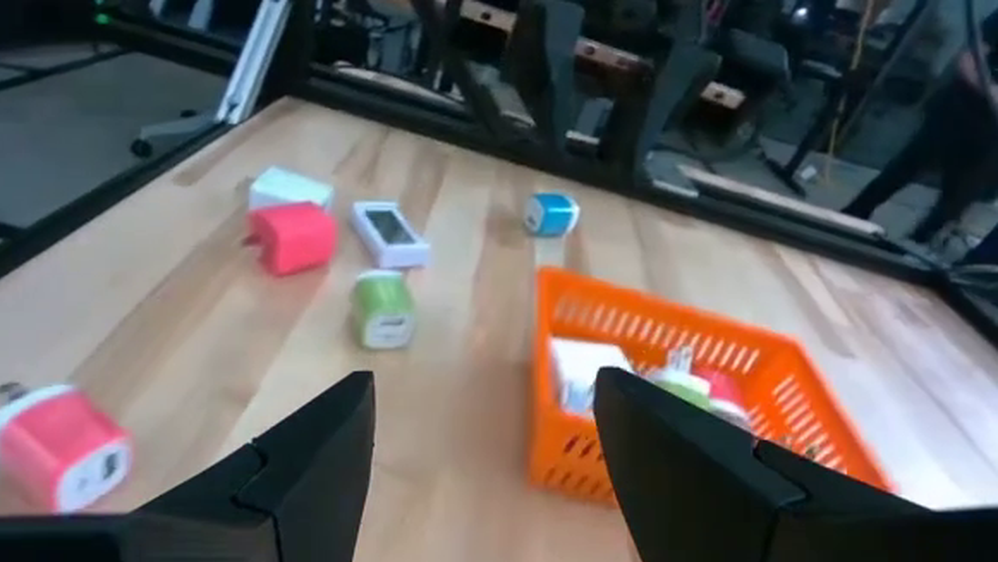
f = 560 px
Input: If this photo were mirrored horizontally, on which side of the gripper would the pink charger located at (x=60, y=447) appear, right or left?
A) left
B) right
Output: B
Input: Suppose two grippers wait at opposite side edges of the image. Which one, right or left, has the longer reach to the pink charger?
A) left
B) right
Output: B
